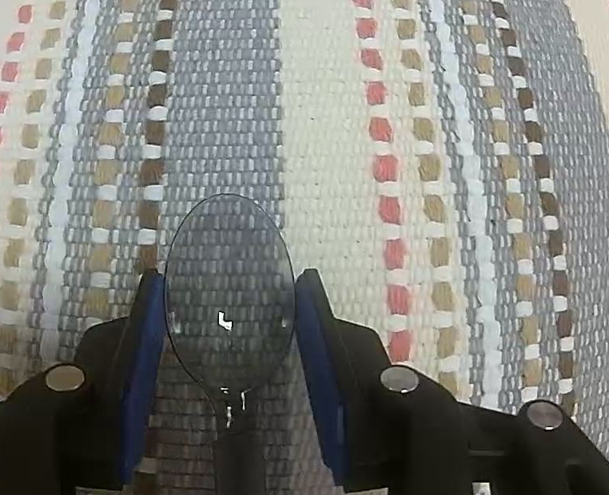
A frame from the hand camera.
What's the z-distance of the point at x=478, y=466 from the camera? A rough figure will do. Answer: Roughly 0.07 m.
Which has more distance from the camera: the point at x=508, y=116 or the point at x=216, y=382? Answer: The point at x=508, y=116.
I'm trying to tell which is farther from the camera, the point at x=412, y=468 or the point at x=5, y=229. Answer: The point at x=5, y=229.
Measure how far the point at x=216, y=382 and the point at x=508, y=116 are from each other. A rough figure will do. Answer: Roughly 0.12 m.
